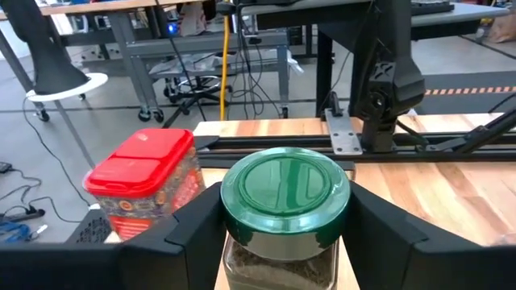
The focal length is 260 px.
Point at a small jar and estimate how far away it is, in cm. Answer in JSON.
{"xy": [285, 188], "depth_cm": 8.8}
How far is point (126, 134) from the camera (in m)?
2.289
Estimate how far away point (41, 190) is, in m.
1.740
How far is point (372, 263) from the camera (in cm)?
7.6
